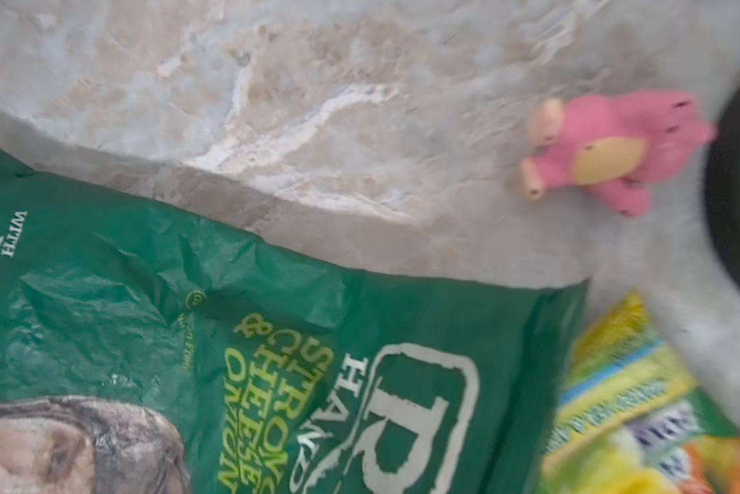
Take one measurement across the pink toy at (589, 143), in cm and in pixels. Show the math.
True size ~ 5.9 cm
Opposite edges: (532, 134), (688, 159)
Size in the image = sqrt((688 - 532)**2 + (159 - 134)**2) = 158 px
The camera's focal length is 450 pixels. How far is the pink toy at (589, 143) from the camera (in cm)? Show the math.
Distance = focal length * true size / size in the image = 450 * 5.9 / 158 = 16.8 cm
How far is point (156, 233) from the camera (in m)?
0.174
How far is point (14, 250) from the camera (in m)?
0.168
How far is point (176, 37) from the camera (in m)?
0.189
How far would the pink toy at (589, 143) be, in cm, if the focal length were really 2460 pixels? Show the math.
Distance = focal length * true size / size in the image = 2460 * 5.9 / 158 = 91.9 cm
